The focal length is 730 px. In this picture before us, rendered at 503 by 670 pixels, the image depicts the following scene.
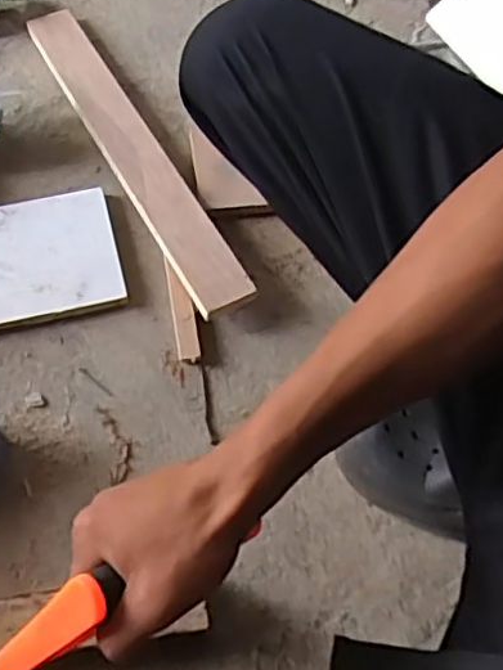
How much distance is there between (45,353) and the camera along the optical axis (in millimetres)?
708

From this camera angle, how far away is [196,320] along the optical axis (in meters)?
0.720

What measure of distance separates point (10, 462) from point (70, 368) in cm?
10.4

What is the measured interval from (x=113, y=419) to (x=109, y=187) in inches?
10.32

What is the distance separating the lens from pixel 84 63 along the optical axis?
83.9cm

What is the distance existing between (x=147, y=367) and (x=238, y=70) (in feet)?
1.070

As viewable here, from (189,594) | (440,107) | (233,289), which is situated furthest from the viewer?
(233,289)

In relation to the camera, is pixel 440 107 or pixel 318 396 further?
pixel 440 107

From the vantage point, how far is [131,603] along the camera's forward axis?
351mm

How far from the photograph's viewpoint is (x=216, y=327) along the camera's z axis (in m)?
0.730

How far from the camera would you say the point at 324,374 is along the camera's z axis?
374 millimetres

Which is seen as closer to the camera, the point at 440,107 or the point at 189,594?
the point at 189,594

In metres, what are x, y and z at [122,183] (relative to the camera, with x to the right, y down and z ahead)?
(-0.141, -0.166, 0.780)

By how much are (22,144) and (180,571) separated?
1.983ft

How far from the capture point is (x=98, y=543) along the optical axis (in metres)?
0.374

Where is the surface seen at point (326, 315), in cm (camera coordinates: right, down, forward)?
(7.2, -2.2, 76.4)

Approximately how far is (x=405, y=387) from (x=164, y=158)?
498 mm

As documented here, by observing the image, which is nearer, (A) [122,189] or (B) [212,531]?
(B) [212,531]

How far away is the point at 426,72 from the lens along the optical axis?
49.3 centimetres

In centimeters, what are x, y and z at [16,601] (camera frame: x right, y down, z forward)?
(-18.6, 20.7, 57.9)

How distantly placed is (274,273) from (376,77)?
0.302m

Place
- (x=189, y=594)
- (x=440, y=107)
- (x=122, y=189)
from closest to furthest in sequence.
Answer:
(x=189, y=594)
(x=440, y=107)
(x=122, y=189)

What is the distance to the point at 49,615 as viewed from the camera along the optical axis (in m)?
0.364
